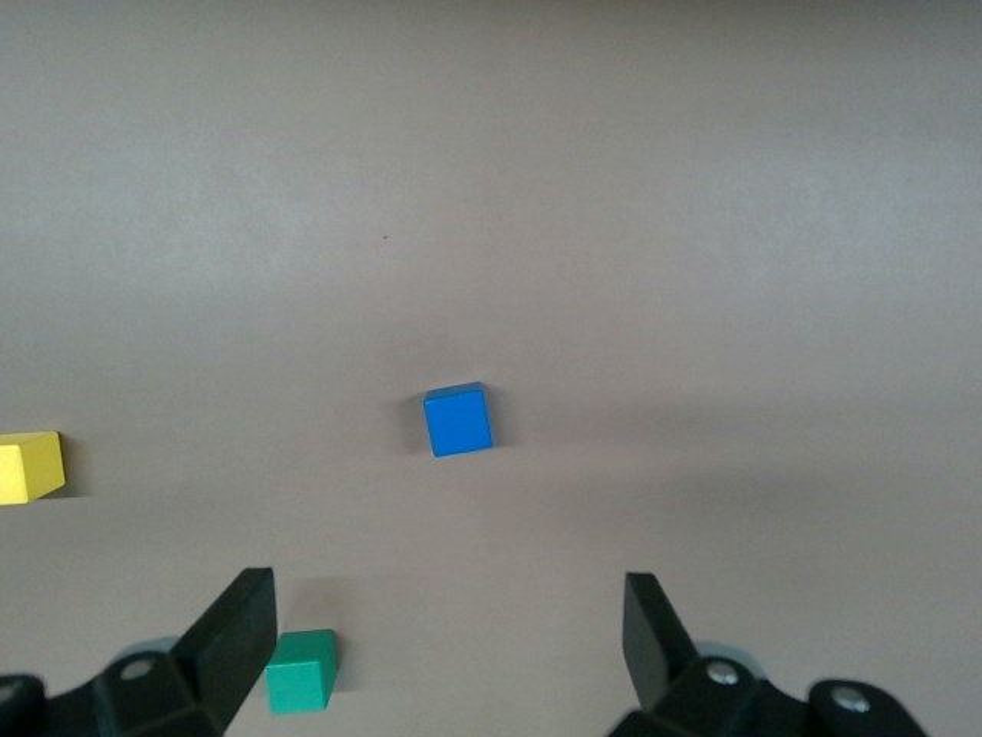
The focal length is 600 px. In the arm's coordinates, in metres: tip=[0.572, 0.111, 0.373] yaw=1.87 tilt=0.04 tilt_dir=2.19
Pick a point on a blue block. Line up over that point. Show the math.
Blue block: at (458, 423)
Spot straight below the gripper: (462, 402)
Error right in the picture: about -0.004 m
Error up in the picture: about -0.017 m
Picture right, in the arm's axes = (cos(yaw), sin(yaw)) = (cos(1.87), sin(1.87)) = (-0.295, 0.956)
Picture up, in the arm's axes = (-sin(yaw), cos(yaw)) = (-0.956, -0.295)
Move = error right * picture right + error up * picture up = -0.004 * (-0.295, 0.956) + (-0.017) * (-0.956, -0.295) = (0.017, 0.001) m
Target = tip + move = (0.572, 0.111) + (0.017, 0.001) = (0.589, 0.112) m
Length of the move = sqrt(0.017^2 + 0.001^2) = 0.017 m
Lined up to begin with (within 0.02 m)? 0.017 < 0.02, so yes
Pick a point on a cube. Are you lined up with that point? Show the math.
Cube: at (301, 671)
Spot straight below the gripper: (462, 402)
Error right in the picture: about -0.148 m
Error up in the picture: about -0.238 m
Picture right, in the arm's axes = (cos(yaw), sin(yaw)) = (cos(1.87), sin(1.87)) = (-0.295, 0.956)
Picture up, in the arm's axes = (-sin(yaw), cos(yaw)) = (-0.956, -0.295)
Move = error right * picture right + error up * picture up = -0.148 * (-0.295, 0.956) + (-0.238) * (-0.956, -0.295) = (0.271, -0.071) m
Target = tip + move = (0.572, 0.111) + (0.271, -0.071) = (0.843, 0.040) m
Length of the move = sqrt(0.271^2 + (-0.071)^2) = 0.280 m
Lined up (within 0.02 m)? 0.280 >= 0.02, so no
